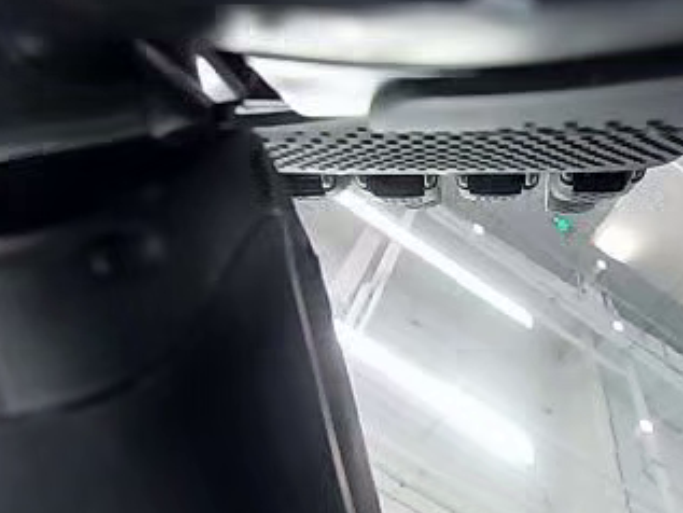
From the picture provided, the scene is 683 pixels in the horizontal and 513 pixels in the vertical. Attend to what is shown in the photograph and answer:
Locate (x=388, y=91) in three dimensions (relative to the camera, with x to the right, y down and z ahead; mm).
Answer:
(5, -15, 63)

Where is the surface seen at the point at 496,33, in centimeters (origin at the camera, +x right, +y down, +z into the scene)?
(1.2, -1.8, 5.3)

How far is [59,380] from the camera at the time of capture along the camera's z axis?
0.170 ft

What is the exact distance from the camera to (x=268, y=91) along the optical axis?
67 millimetres

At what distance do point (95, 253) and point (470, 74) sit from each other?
35mm

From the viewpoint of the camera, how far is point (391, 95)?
63 mm

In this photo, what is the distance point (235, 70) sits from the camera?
0.063 metres

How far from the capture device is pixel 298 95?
66 millimetres

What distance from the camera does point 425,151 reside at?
92mm

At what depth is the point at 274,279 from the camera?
65 millimetres

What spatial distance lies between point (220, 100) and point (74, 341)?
0.027m

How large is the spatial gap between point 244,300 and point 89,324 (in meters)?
0.014

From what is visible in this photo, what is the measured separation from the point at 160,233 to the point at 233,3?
0.019 metres

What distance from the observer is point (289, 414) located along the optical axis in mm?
63

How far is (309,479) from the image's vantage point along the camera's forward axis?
64mm

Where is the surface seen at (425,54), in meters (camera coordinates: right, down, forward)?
(0.007, -0.017, 0.055)

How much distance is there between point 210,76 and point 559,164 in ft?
0.171
